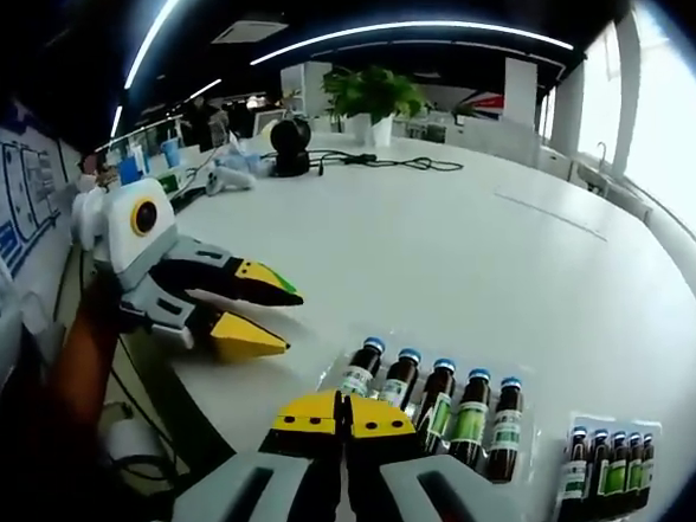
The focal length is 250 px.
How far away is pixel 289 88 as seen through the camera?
4.572m

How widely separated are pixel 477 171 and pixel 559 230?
1.129ft

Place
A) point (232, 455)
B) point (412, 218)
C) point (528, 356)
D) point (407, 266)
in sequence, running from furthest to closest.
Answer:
point (412, 218) → point (407, 266) → point (528, 356) → point (232, 455)

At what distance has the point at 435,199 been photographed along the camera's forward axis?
414 millimetres

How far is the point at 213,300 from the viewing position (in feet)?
0.722

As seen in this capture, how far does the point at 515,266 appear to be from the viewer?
249 millimetres

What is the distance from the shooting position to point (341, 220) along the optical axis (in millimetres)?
345

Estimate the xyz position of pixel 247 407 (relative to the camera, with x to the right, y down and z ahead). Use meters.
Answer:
(-0.067, 0.096, 0.135)

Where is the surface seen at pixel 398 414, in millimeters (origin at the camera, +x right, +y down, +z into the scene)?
(19, 58, 80)

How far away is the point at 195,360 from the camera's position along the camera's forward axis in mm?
163

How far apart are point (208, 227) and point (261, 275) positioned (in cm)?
24.8

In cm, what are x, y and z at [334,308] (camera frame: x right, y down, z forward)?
(-1.2, 4.0, 21.1)

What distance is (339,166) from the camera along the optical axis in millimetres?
611

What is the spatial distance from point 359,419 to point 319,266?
0.192m

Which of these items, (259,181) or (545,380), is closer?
(545,380)

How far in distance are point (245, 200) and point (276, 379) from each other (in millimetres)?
375

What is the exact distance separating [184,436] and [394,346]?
16.9 centimetres

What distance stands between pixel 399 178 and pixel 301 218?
0.864 feet

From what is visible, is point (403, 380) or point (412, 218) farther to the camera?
point (412, 218)

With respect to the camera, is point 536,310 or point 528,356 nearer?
point 528,356

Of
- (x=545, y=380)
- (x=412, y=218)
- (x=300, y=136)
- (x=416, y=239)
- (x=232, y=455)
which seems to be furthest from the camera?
(x=300, y=136)

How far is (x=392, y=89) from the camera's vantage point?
26.41 inches

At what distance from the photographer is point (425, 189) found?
0.452 metres
